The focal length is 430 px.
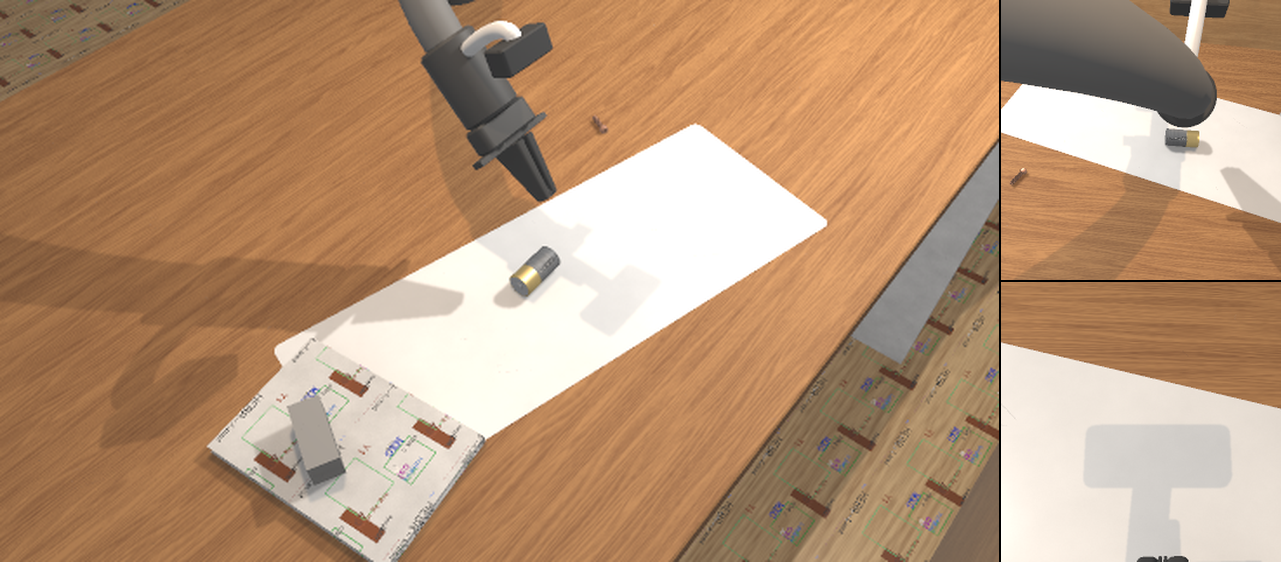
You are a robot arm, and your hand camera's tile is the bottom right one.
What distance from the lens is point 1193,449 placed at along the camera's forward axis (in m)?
0.259

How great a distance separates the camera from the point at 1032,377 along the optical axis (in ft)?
0.963

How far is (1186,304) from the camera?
1.027ft

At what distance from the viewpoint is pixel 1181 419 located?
269mm

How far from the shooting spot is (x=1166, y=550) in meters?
0.233

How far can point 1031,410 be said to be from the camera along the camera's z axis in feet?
0.924

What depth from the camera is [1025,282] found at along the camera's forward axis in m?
0.333

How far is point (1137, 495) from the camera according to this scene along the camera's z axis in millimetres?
249
